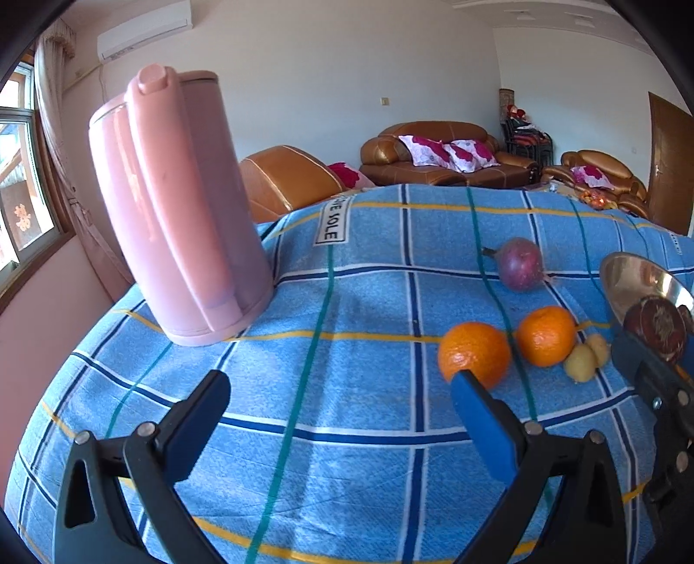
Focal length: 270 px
Need to know how much deeper the purple fruit located at (519,269) is than pixel (271,455). Measure in cm. Format: JSON

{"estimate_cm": 6.1}

What's the camera's distance to pixel (226,396)? Measure in cm. Format: JSON

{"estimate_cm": 10.0}

what depth is pixel (150,268) at
Measure in cm. Format: JSON

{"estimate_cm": 17.1}

How far is pixel (173,372) from where the picture was taken? Measure in cm. Format: JSON

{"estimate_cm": 19.2}

